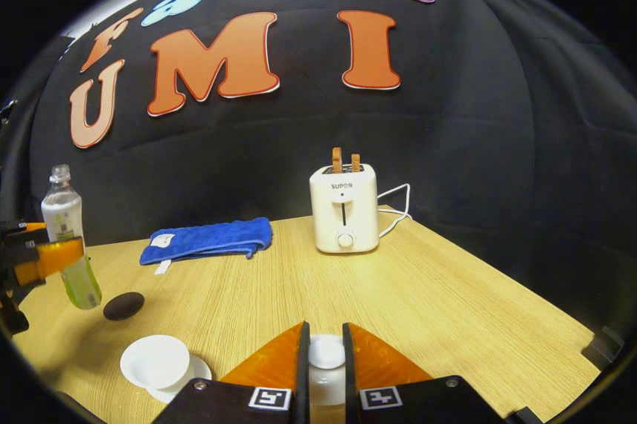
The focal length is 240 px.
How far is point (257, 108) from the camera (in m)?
0.560
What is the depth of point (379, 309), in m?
0.288
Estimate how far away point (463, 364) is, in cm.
16.5
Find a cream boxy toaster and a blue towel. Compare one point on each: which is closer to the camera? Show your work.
Cream boxy toaster: at (341, 190), depth ≈ 42.3 cm
Blue towel: at (242, 236), depth ≈ 56.3 cm
Compare the depths: 42.3 < 56.3
Closer to the camera: cream boxy toaster
